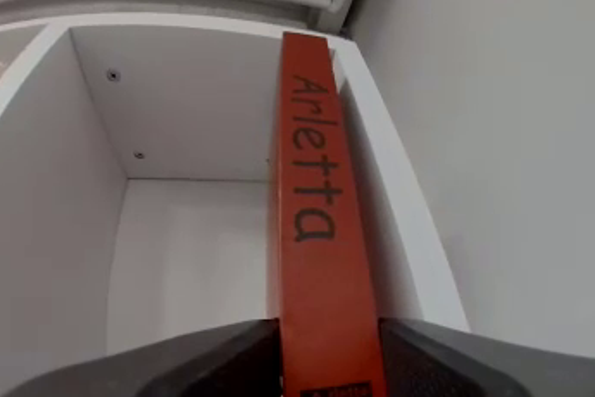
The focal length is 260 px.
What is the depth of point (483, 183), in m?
0.465
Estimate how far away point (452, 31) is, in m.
0.536
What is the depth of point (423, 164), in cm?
63.0
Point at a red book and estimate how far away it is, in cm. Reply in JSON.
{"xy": [321, 289], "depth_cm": 10.1}
